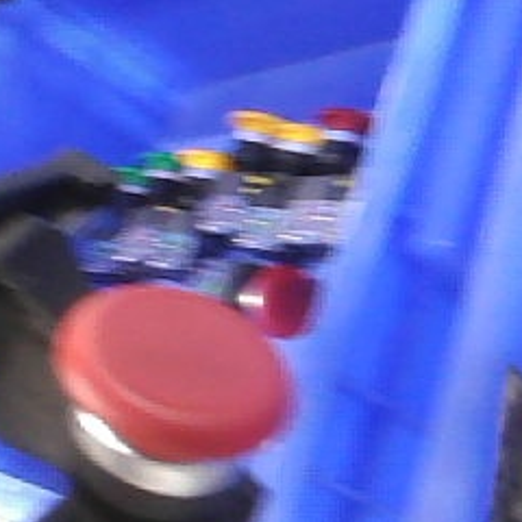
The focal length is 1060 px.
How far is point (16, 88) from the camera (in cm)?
70.4
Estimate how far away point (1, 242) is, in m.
0.21
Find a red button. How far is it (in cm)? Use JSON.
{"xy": [162, 362], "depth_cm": 16.0}
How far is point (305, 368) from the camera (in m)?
0.28
